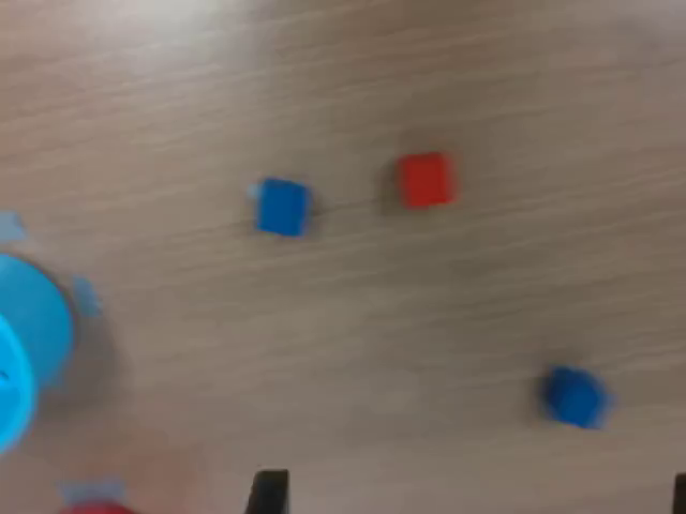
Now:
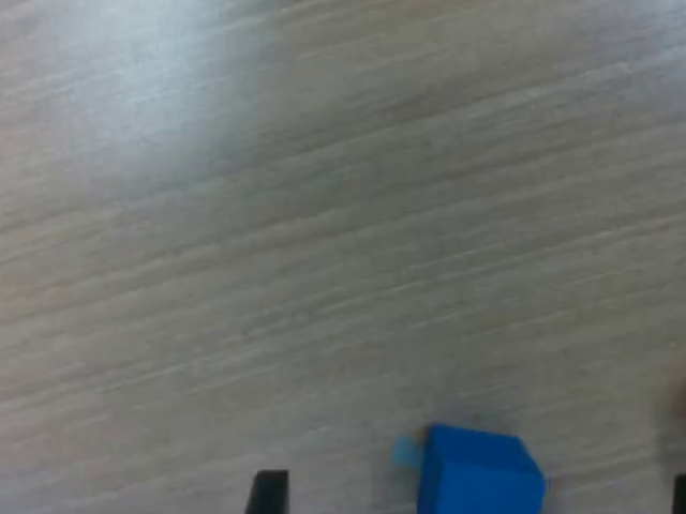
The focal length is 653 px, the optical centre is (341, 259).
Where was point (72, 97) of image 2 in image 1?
out of view
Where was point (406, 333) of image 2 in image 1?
[259, 131]
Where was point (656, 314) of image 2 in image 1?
[379, 129]
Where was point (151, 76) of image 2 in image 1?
out of view
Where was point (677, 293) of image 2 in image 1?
[389, 119]
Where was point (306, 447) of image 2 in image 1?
[207, 186]
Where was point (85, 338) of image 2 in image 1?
[95, 122]
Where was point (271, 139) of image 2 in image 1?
[192, 23]
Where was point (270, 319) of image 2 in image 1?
[190, 119]
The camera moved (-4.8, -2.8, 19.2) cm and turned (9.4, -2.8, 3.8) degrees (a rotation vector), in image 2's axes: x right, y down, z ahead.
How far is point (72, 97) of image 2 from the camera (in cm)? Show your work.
Same point in image 1: out of view, so can't triangulate
Depth ≈ 17.7 cm
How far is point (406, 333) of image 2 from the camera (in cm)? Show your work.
Same point in image 1: (259, 131)
Lens distortion: small
With the camera's turn undone = (259, 131) rotated by (-9.4, 2.8, -3.8) degrees = (288, 245)
Shift in x = 288 - 406 = -118 px
Pixels from centre = 288 - 341 = -53 px
Depth = (focal length × move right - pixels from centre × move ahead) / shift = (653 × (-4.8) - (-53) × 19.2) / (-118) = (-3134.4 - (-1017.6)) / (-118) = -2116.8 / (-118) = 17.9 cm
